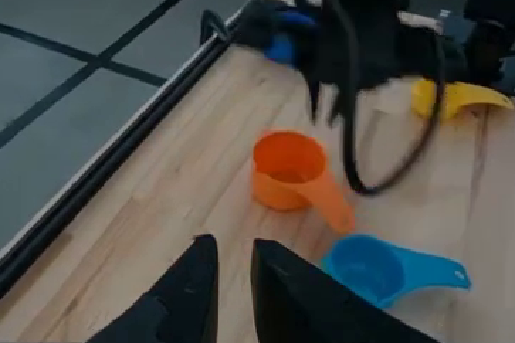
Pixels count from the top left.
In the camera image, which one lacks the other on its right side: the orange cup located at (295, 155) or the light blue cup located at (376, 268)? the light blue cup
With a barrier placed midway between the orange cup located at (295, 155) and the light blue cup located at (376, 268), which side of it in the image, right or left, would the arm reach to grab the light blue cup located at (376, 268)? right
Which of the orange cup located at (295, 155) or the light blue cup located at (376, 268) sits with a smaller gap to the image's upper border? the orange cup
